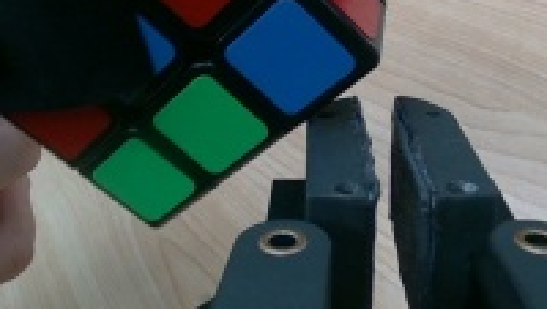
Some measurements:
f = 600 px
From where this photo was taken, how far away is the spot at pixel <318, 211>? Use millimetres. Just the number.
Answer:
78
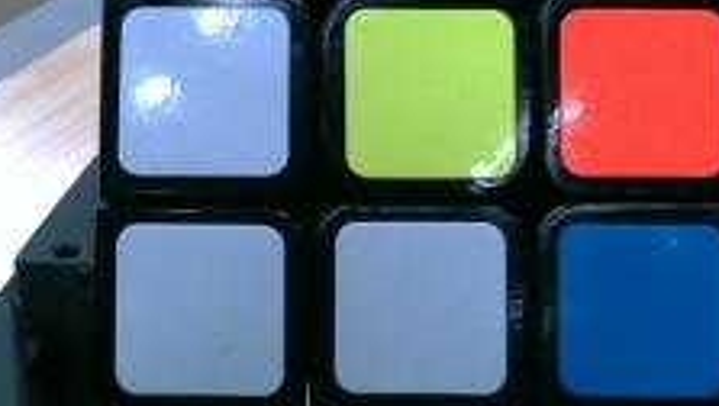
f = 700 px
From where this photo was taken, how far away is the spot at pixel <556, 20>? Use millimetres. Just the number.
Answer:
69
